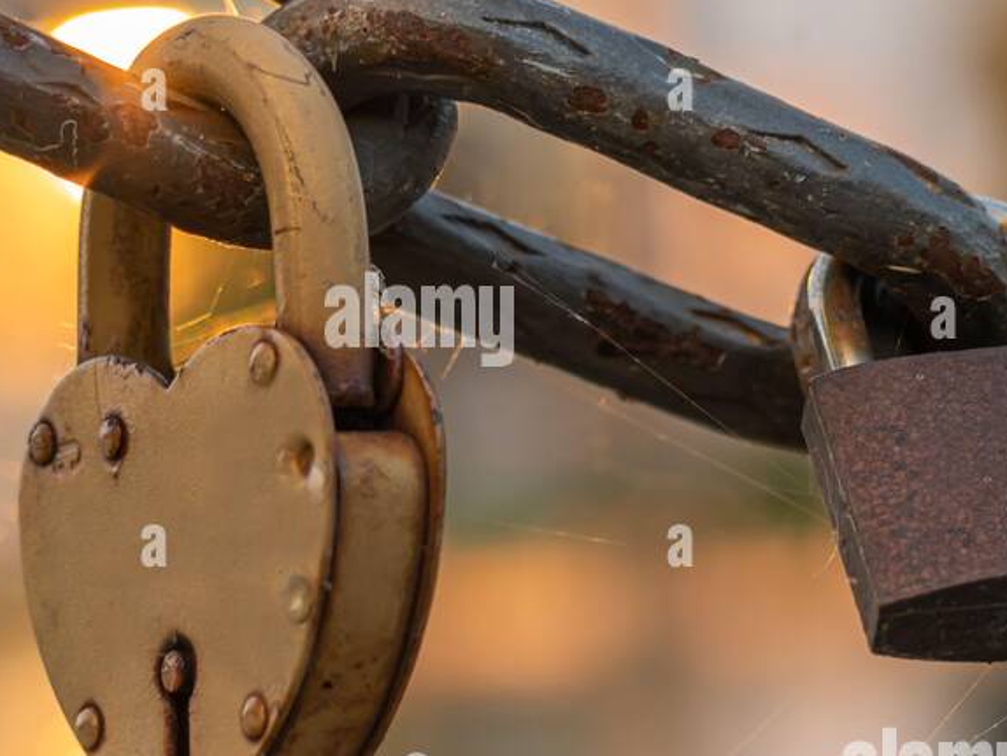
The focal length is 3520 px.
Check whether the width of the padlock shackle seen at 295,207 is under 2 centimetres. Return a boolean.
False
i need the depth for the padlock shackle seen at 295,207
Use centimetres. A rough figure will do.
~41 centimetres
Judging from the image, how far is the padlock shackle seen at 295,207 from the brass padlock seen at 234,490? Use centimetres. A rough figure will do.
~3 centimetres
